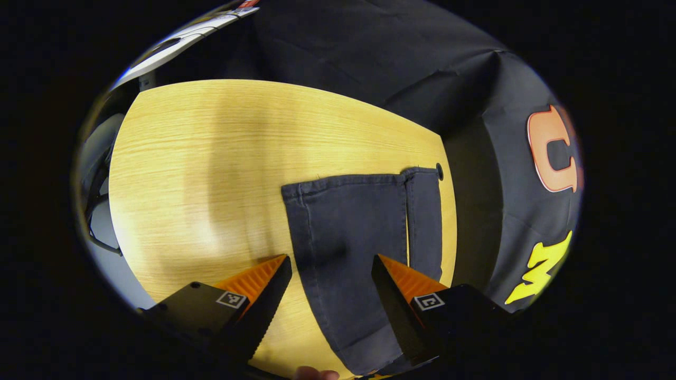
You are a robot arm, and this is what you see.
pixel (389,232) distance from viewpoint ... 21 centimeters
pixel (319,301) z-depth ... 14 centimeters
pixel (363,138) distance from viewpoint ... 21 centimeters
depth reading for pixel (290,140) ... 15 centimeters
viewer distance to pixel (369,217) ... 19 centimeters
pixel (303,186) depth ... 15 centimeters
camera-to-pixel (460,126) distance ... 39 centimeters
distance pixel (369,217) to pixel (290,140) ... 13 centimeters
